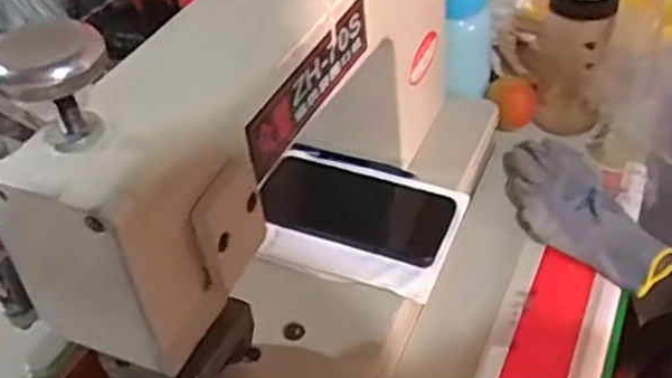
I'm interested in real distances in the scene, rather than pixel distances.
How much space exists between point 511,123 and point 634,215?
16.1 centimetres

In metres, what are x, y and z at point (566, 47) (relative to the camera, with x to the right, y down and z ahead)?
(0.227, -0.139, 0.778)

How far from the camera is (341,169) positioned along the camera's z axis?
708 mm

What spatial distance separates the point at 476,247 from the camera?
737mm

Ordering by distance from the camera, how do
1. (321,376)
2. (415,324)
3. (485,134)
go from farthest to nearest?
(485,134), (415,324), (321,376)

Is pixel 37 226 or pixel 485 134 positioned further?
pixel 485 134

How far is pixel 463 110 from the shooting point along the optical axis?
74.0 centimetres

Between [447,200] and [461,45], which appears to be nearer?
[447,200]

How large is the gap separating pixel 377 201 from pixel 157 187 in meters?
0.361

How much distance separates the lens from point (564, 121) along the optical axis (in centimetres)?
81.5

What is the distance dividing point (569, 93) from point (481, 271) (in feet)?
0.753

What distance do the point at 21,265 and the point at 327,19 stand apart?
0.774ft

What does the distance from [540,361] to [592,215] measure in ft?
0.509

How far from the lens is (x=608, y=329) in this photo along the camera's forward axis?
0.621 m

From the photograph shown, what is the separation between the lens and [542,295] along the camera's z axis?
66.2 cm

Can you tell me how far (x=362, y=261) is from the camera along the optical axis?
2.109ft

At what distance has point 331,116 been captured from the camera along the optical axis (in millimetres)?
723

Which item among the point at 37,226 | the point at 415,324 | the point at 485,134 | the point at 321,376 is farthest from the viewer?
the point at 485,134

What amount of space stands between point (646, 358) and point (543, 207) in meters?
0.675

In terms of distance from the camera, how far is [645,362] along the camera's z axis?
1248 millimetres

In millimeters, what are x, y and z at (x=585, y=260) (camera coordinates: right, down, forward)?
(214, 61, 676)

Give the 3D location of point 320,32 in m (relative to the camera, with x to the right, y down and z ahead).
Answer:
(-0.010, -0.099, 0.502)

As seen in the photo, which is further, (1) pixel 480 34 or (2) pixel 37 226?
(1) pixel 480 34
